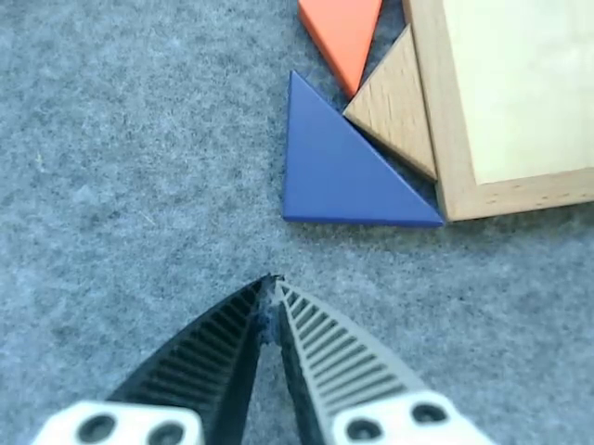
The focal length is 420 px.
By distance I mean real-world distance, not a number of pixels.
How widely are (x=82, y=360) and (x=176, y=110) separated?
8.6cm

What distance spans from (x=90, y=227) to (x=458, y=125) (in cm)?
11.8

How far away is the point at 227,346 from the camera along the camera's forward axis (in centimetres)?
9.8

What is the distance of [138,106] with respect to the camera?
0.448 ft

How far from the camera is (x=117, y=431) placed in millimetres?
69

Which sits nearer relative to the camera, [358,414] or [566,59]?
[358,414]

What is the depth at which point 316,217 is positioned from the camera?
121 mm

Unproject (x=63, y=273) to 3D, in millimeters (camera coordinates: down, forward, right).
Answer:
(17, 137, -76)

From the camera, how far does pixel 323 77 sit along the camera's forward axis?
131 millimetres

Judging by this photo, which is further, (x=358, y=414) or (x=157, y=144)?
(x=157, y=144)

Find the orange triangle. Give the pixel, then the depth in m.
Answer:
(342, 32), 0.122 m

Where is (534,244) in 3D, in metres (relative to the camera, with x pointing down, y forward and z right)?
(0.007, 0.124, 0.070)

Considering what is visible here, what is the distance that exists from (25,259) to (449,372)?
0.139 meters

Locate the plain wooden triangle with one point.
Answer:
(396, 104)

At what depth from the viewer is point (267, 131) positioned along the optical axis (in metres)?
0.132

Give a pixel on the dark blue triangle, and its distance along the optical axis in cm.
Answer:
(338,164), 12.0 cm

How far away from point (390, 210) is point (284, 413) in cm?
6.8

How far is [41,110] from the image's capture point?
0.140 meters

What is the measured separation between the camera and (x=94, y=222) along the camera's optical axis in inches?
5.39
